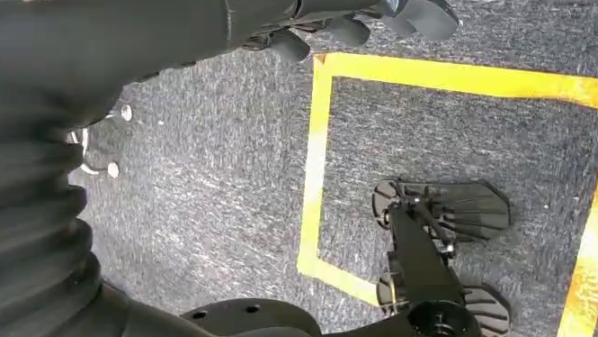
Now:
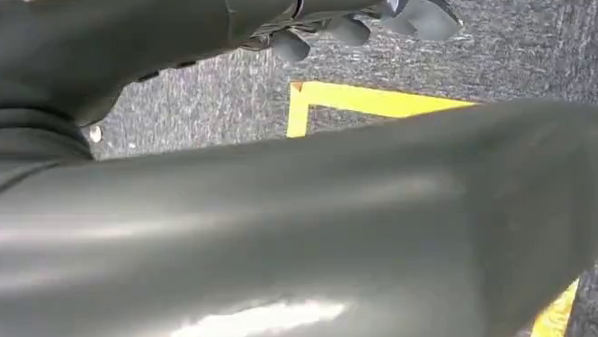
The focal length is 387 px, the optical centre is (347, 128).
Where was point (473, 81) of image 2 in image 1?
[503, 45]
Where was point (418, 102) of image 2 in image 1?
[445, 69]
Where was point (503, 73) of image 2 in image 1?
[535, 35]
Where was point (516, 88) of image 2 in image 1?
[550, 51]
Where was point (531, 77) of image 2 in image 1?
[566, 38]
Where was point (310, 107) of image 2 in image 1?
[334, 79]
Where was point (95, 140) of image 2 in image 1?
[127, 118]
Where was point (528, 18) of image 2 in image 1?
out of view
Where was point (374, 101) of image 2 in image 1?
[399, 70]
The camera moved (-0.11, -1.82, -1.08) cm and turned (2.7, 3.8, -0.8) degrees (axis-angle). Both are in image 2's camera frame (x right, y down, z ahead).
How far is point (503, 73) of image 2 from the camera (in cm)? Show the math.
Same point in image 1: (535, 35)
Lens distortion: small
Corrected for the turn = (535, 35) rotated by (-2.7, -3.8, 0.8) degrees = (504, 59)
Disparity in y = 59 - 73 = -14 px
Pixels from centre = 59 - 128 = -69 px
Depth = (focal length × move down - pixels from centre × move ahead) / disparity = (387 × (-1.82) - (-69) × (-1.08)) / (-14) = (-704.34 - 74.52) / (-14) = -778.86 / (-14) = 55.6 cm
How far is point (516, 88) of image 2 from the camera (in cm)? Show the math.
Same point in image 1: (550, 51)
Lens distortion: small
Corrected for the turn = (550, 51) rotated by (-2.7, -3.8, 0.8) degrees = (518, 74)
Disparity in y = 74 - 88 = -14 px
Pixels from centre = 74 - 128 = -54 px
Depth = (focal length × move down - pixels from centre × move ahead) / disparity = (387 × (-1.82) - (-54) × (-1.08)) / (-14) = (-704.34 - 58.32) / (-14) = -762.66 / (-14) = 54.5 cm
